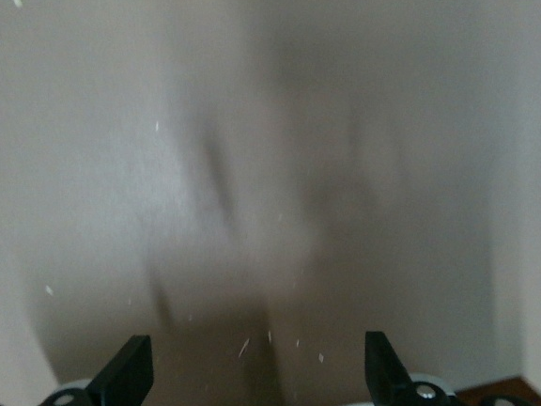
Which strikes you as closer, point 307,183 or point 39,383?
point 307,183

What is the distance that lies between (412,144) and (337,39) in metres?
0.090

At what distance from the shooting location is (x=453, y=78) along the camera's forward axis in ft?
0.821

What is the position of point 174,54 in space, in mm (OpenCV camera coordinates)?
(-61, -94, 234)

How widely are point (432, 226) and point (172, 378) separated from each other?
0.239 meters

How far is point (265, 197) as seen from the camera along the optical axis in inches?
10.28

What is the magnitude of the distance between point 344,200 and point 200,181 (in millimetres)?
104

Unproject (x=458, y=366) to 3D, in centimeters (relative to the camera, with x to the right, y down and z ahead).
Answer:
(16.6, 14.4, 31.0)

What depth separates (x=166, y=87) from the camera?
0.238 meters

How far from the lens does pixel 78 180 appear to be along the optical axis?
0.817ft

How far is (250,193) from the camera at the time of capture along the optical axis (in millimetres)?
260

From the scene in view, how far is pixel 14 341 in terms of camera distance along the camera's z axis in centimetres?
27.4

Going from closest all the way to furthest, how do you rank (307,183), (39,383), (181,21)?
(181,21), (307,183), (39,383)

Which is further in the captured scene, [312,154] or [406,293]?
[406,293]

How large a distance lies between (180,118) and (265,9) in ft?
0.288

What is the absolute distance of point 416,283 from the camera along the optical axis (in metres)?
0.287

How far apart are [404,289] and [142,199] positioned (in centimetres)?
21.2

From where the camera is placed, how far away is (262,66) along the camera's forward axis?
240mm

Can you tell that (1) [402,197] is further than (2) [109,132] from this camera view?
Yes

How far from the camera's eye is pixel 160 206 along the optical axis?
10.13 inches

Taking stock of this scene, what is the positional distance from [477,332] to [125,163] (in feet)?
1.026

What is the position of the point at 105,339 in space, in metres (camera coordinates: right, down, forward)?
(-0.127, 0.105, 0.279)

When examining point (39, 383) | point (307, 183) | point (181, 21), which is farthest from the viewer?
point (39, 383)
